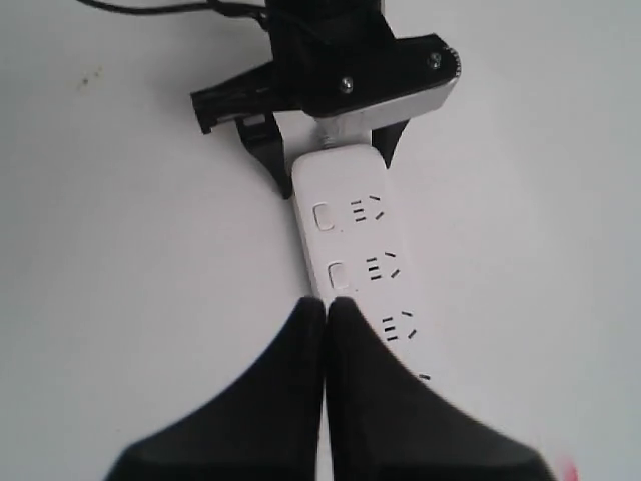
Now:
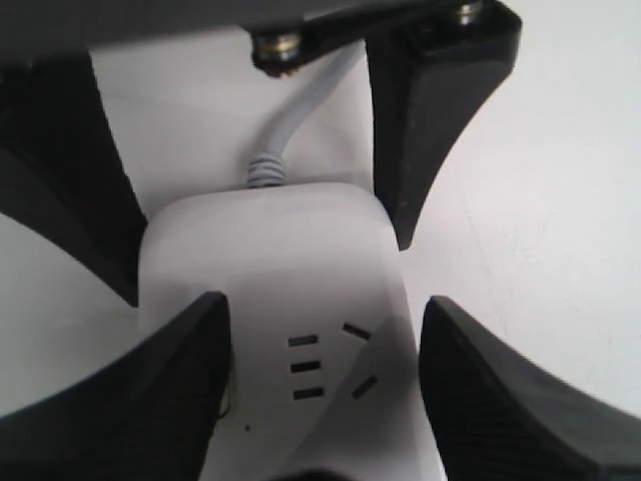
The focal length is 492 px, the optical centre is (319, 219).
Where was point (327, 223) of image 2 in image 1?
[357, 158]
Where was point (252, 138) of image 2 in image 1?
[315, 129]
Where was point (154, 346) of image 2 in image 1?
on the gripper
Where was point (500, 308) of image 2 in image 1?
[423, 189]
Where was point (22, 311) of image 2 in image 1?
[238, 206]
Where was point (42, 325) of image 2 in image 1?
[247, 210]
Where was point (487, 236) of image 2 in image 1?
[416, 161]
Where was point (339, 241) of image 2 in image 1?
[363, 164]
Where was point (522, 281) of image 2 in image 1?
[431, 178]
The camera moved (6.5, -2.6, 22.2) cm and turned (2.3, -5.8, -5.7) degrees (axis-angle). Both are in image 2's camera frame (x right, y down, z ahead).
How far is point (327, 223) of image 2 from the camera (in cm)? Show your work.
Match in image 1: (357, 158)
Lens distortion: small
With the camera's turn undone = (357, 158) rotated by (-2.3, 5.8, 5.7) degrees = (412, 184)
Shift in x = 412 - 327 = 85 px
Pixels from centre = 412 - 319 = 93 px
Depth = (focal length * move right - pixels from centre * move ahead) / shift = (492 * 6.5 - 93 * 22.2) / 85 = (3198 - 2064.6) / 85 = 1133.4 / 85 = 13.3 cm
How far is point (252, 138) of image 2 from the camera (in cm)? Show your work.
Match in image 1: (315, 129)
Lens distortion: small
With the camera's turn undone = (315, 129) rotated by (-2.3, 5.8, 5.7) degrees = (373, 151)
Shift in x = 373 - 252 = 121 px
Pixels from centre = 373 - 319 = 54 px
Depth = (focal length * move right - pixels from centre * move ahead) / shift = (492 * 6.5 - 54 * 22.2) / 121 = (3198 - 1198.8) / 121 = 1999.2 / 121 = 16.5 cm
